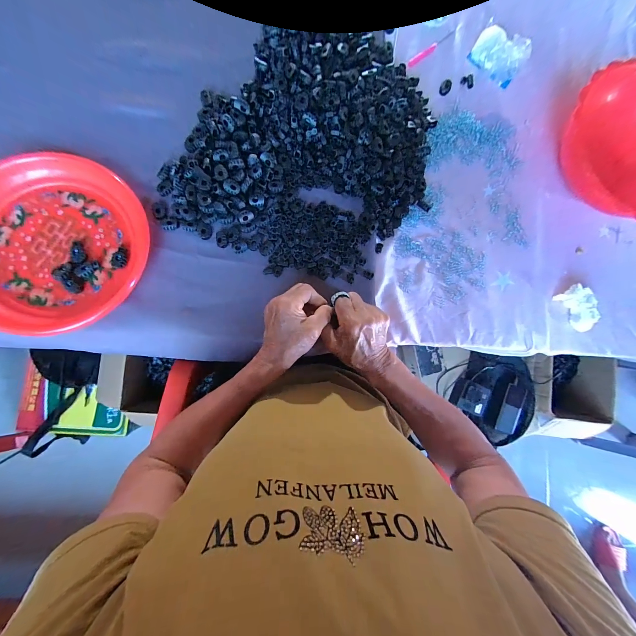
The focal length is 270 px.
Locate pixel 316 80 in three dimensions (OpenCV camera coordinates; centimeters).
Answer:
(-0.2, -33.3, 37.8)

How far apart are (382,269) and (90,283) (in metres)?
0.402

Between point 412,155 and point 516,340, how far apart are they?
333mm

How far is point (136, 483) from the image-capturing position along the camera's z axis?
278 millimetres

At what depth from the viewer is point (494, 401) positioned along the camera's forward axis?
2.399ft

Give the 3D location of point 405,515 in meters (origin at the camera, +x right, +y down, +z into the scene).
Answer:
(0.062, 0.140, 0.192)

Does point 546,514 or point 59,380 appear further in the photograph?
point 59,380

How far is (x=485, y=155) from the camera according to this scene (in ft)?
1.471

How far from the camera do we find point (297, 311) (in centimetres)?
31.9

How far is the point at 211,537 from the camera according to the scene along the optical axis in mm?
169

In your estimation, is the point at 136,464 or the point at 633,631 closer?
the point at 633,631

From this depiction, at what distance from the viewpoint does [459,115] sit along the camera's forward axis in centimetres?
44.4

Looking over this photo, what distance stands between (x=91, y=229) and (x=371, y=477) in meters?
0.450

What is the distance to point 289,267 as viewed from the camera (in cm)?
38.7

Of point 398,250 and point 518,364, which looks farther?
point 518,364

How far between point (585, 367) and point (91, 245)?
1.261m

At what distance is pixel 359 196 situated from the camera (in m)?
0.401

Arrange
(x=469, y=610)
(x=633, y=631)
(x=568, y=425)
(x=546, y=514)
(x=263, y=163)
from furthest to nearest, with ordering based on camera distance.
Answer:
(x=568, y=425), (x=263, y=163), (x=546, y=514), (x=633, y=631), (x=469, y=610)

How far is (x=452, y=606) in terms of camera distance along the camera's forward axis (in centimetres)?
14.7

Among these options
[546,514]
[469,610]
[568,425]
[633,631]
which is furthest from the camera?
[568,425]

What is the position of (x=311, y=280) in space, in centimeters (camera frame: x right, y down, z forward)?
(-1.0, -5.4, 38.9)

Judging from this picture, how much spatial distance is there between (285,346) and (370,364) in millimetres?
117

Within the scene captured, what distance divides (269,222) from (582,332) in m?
0.530
